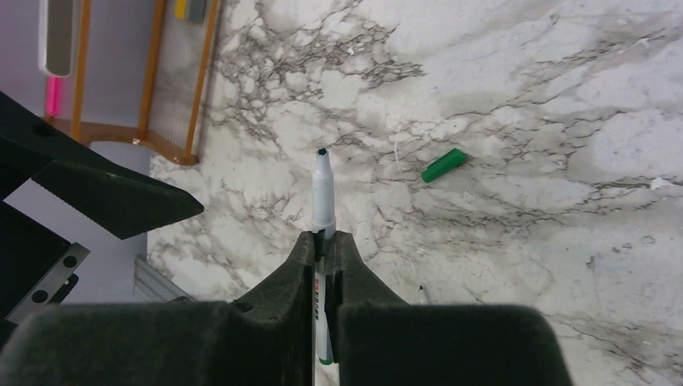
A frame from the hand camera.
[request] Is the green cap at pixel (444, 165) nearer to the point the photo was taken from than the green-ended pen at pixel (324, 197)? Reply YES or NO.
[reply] NO
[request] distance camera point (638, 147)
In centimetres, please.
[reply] I'd say 22.7 centimetres.
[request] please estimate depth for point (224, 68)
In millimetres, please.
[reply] Looks like 502 millimetres.
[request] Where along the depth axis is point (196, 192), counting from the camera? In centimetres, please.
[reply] Maybe 56.8 centimetres.
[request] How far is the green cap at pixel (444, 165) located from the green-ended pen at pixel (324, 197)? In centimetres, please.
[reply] Somewhere around 19.4 centimetres.
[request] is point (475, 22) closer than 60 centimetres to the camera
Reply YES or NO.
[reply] YES
